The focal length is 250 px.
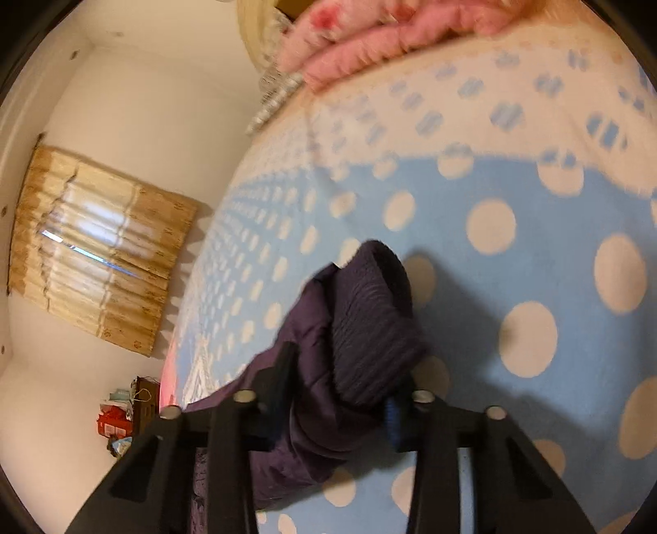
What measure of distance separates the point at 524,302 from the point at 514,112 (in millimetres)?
153

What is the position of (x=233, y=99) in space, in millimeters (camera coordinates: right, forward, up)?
(-789, 1571, 1491)

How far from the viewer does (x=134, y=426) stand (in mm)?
1346

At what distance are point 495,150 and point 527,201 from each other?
0.180ft

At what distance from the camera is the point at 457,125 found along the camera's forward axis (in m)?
0.174

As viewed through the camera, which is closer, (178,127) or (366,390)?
(366,390)

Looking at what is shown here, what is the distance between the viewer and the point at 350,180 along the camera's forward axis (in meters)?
0.276

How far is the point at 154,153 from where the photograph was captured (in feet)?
4.678

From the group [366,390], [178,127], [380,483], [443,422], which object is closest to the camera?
[443,422]

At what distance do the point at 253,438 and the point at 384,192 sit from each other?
21.8cm

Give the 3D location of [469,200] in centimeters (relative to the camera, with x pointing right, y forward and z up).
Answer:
(9.6, 14.9, 5.6)

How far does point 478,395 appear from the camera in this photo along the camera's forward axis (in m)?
0.104

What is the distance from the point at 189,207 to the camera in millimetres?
1688

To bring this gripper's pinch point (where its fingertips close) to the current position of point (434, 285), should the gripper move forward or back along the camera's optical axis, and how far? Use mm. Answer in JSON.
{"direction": "forward", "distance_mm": 22}

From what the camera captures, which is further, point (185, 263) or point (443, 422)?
point (185, 263)

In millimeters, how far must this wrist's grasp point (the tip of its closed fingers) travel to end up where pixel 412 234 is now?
107

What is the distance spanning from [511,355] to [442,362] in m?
0.040

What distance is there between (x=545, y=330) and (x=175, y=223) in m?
2.092

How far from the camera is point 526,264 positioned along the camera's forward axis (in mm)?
107

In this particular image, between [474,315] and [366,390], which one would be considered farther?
[474,315]

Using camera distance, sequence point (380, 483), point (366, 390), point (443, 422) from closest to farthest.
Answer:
1. point (443, 422)
2. point (366, 390)
3. point (380, 483)

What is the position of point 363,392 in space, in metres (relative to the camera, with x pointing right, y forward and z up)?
(0.012, 0.086, -0.040)

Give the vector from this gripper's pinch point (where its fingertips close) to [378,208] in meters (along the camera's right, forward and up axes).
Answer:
(0.043, 0.093, 0.103)

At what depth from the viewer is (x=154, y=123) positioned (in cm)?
133.2

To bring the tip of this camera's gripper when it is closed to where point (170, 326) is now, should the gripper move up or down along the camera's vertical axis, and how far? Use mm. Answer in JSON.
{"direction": "down", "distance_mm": 353}

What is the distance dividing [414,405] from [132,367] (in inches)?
102.99

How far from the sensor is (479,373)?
10.9 centimetres
